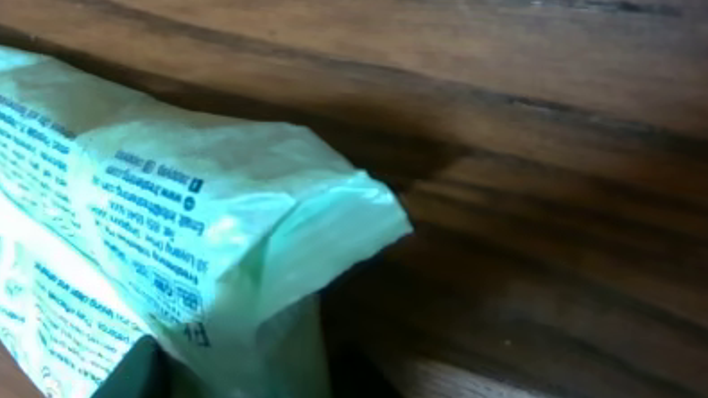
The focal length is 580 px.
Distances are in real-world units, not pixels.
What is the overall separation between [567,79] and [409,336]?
4.9cm

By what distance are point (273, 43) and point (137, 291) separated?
0.139ft

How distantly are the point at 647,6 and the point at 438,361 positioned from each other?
0.06m

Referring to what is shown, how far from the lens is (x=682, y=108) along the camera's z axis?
0.07m

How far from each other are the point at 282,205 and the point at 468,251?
3.1cm

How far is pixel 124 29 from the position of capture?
0.10 m

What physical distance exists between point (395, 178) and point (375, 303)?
2.4 cm

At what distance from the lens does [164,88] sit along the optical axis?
0.333ft

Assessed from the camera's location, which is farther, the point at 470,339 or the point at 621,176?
the point at 470,339

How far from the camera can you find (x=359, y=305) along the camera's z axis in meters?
0.10

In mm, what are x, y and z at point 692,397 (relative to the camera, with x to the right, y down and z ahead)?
(42, 25, 82)

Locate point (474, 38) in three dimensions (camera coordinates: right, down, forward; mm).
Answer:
(14, -20, 73)

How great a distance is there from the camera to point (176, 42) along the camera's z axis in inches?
3.74

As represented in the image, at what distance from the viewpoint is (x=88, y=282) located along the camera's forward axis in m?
0.10

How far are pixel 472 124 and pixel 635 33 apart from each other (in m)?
0.02

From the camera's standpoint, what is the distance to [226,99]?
96 mm

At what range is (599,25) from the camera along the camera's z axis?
66 mm

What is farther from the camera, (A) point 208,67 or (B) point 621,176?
(A) point 208,67

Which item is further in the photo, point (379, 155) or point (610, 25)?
point (379, 155)

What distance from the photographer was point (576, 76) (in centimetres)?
7.0

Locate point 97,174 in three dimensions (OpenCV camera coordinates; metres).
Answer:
(-0.038, -0.003, 0.082)
